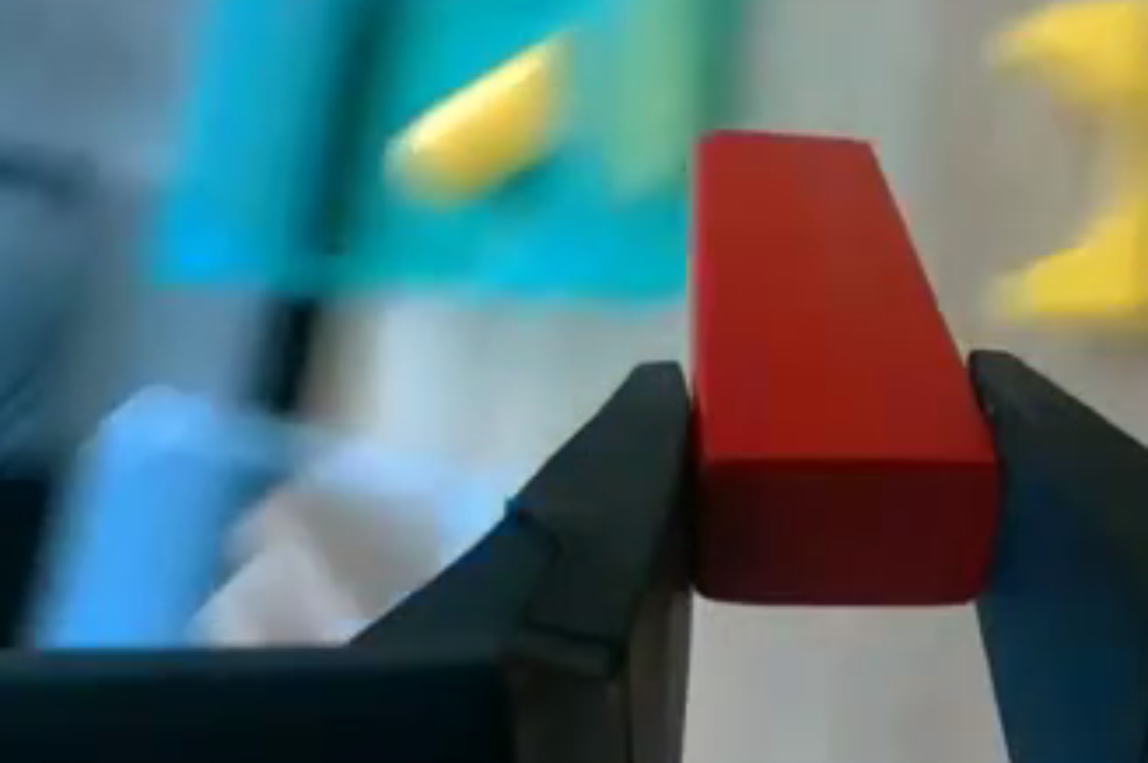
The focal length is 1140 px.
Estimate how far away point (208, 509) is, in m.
0.373
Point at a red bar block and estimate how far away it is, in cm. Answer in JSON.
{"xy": [848, 474], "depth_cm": 9.0}
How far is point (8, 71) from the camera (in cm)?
301.9
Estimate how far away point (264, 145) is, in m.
0.384
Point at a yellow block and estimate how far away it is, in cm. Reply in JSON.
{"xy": [1100, 43], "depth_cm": 21.1}
